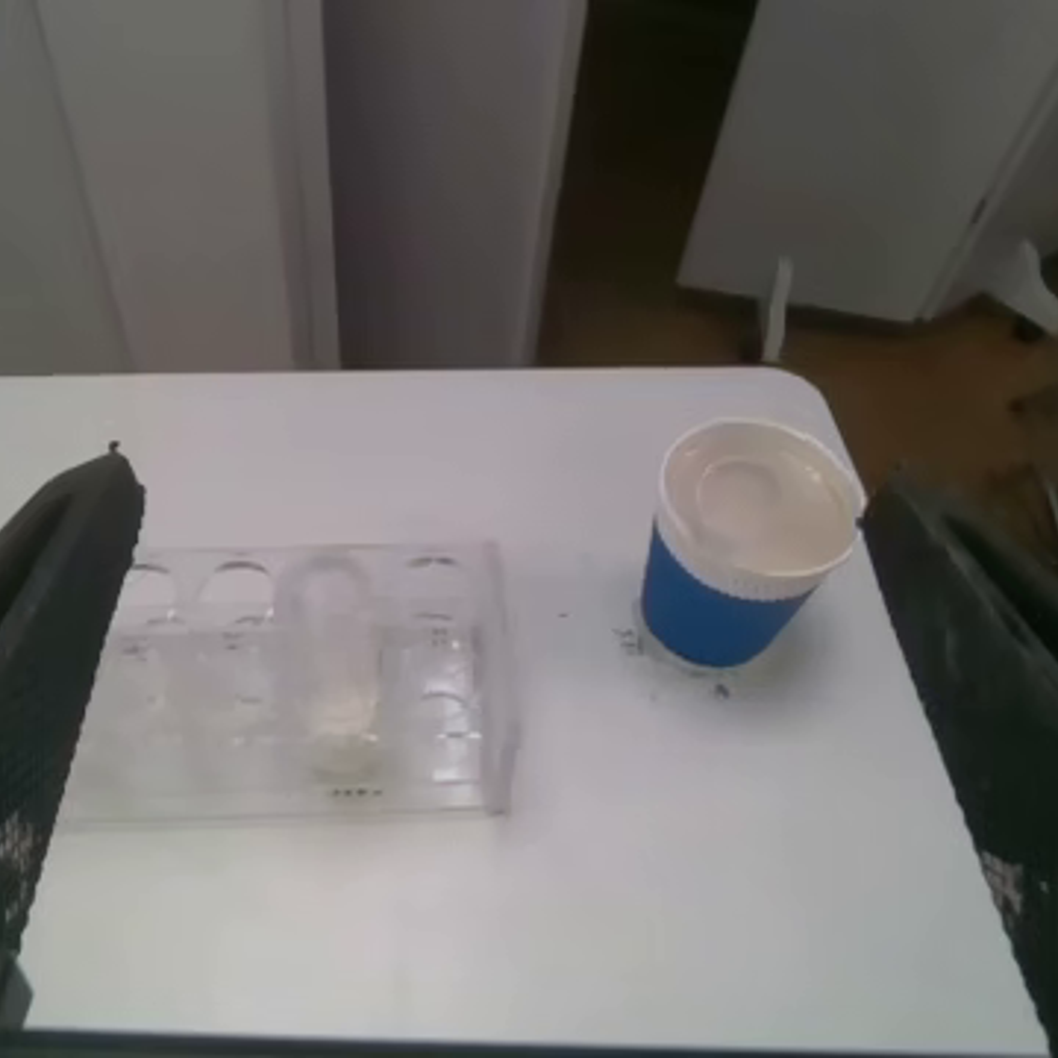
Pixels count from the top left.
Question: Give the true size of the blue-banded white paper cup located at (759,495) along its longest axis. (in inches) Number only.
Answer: 3.9

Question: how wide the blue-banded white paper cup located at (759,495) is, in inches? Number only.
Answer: 2.7

